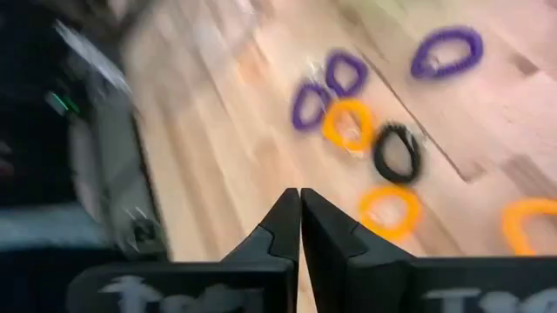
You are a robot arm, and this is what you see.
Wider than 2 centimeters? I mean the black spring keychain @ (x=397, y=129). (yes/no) Yes
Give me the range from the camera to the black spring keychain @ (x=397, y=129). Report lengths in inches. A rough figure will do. 10
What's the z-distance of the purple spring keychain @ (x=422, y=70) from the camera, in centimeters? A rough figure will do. 25
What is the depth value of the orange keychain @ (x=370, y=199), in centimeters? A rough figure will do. 26
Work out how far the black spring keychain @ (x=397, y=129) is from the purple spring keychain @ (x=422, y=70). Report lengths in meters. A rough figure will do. 0.06
